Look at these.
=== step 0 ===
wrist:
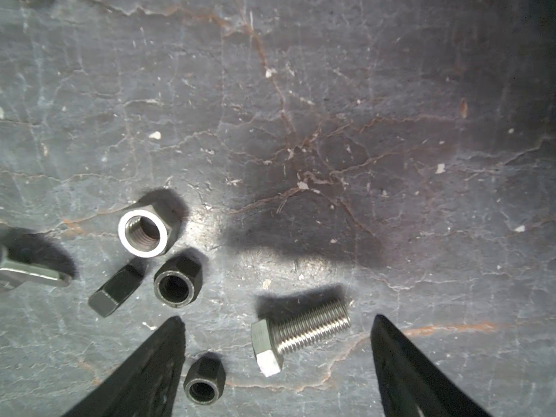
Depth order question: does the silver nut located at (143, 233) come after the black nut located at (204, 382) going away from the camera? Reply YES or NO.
NO
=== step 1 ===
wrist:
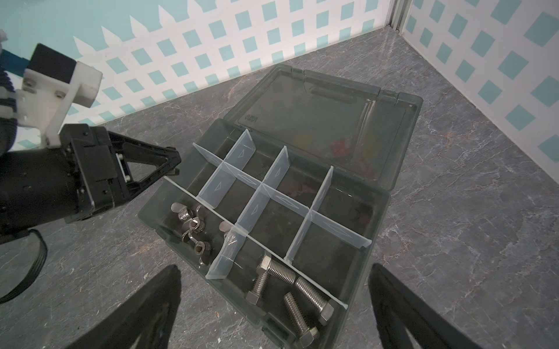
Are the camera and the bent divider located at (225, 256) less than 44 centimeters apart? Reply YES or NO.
YES
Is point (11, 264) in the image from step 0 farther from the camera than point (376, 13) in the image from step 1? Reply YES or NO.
NO
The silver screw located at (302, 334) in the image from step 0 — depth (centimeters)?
11.9 centimeters
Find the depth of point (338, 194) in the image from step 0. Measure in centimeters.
11.3 centimeters
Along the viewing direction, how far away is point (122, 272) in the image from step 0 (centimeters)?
11.5 centimeters
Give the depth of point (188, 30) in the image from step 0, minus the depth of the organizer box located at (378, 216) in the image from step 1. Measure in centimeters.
-14.9 centimeters
